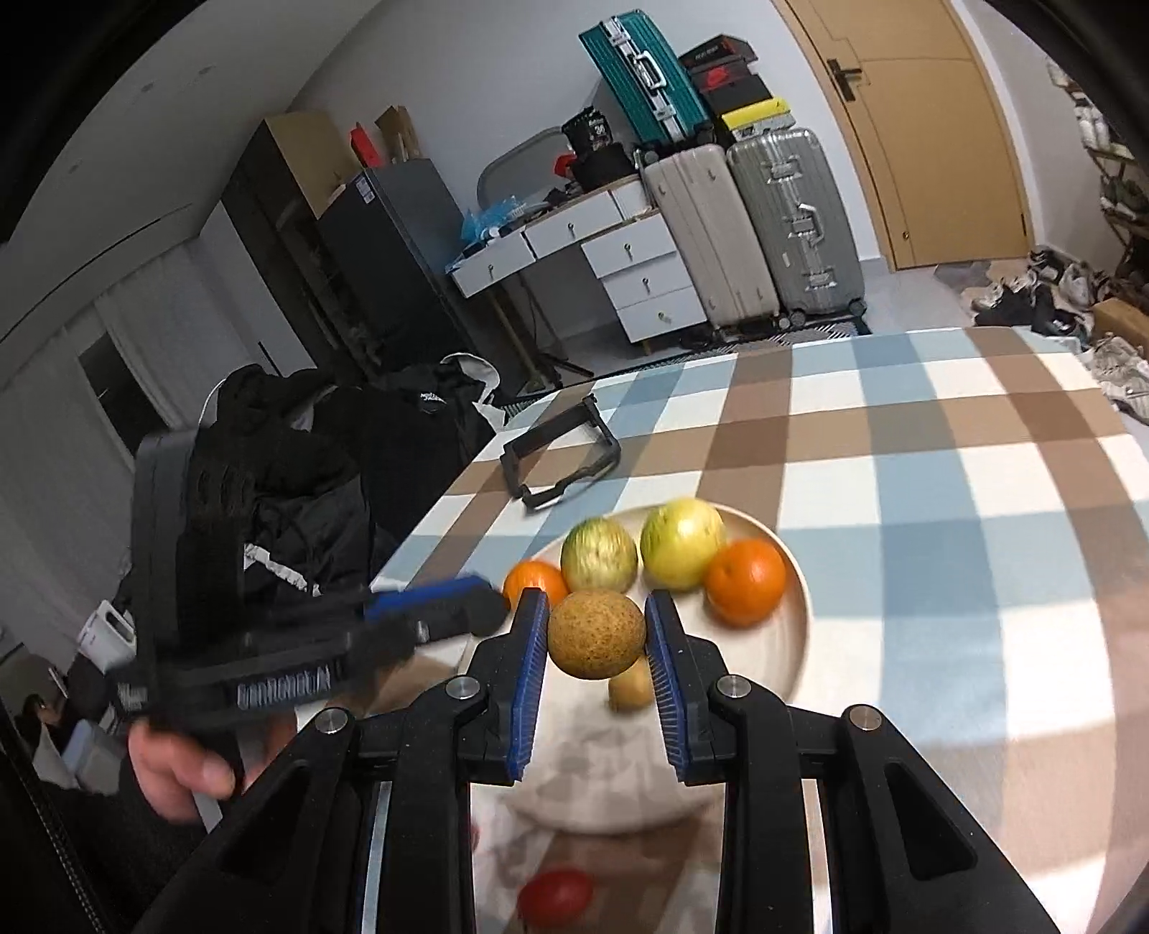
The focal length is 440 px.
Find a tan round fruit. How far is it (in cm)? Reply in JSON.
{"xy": [596, 634], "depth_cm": 11.2}
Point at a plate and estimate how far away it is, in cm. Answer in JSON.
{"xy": [600, 773], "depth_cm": 18.1}
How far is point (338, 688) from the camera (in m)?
0.11
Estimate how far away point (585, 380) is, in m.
2.00
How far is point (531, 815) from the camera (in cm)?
15.3
